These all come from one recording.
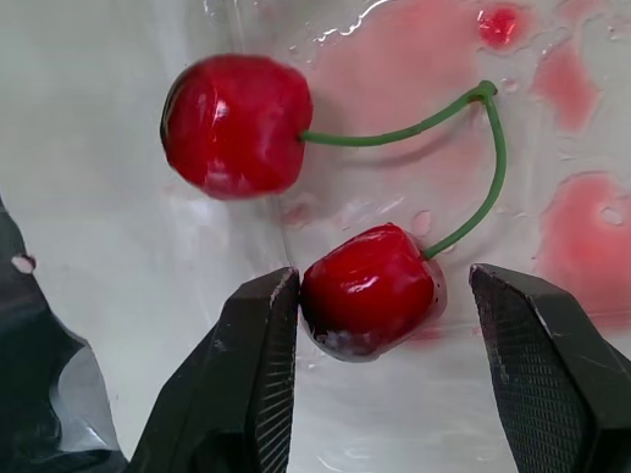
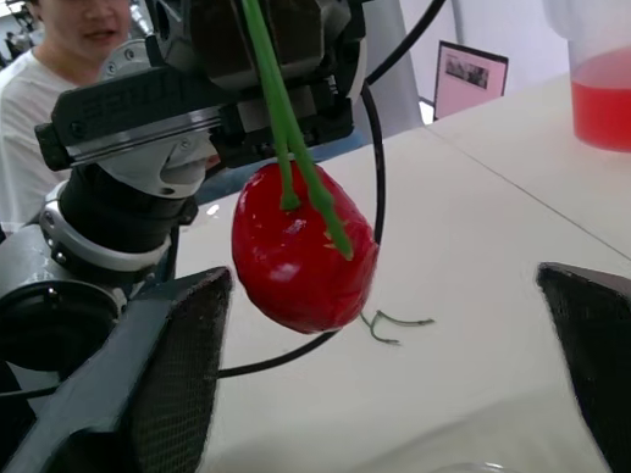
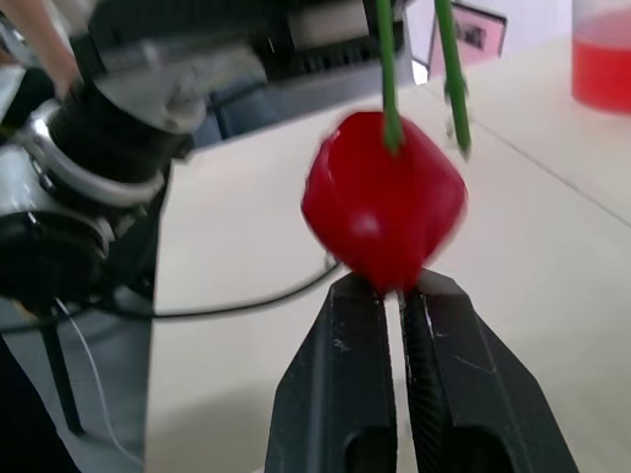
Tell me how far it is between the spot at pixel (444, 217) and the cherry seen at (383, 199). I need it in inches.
0.5 inches.
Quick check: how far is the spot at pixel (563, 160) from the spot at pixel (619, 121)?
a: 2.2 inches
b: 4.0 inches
b
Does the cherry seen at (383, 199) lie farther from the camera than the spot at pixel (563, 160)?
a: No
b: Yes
a
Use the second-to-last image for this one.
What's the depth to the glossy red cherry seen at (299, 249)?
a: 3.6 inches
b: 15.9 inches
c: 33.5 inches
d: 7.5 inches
a
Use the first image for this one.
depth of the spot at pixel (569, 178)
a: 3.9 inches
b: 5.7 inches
a
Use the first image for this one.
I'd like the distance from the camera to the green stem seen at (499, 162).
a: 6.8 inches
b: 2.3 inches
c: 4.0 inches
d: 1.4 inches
c
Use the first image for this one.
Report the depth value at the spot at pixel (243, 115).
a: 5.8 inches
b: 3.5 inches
b
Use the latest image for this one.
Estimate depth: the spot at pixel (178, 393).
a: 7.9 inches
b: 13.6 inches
b
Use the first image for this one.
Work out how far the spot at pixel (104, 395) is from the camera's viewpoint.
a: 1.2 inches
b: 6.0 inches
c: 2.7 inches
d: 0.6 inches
b
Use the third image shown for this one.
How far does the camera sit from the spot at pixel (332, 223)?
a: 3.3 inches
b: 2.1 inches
a
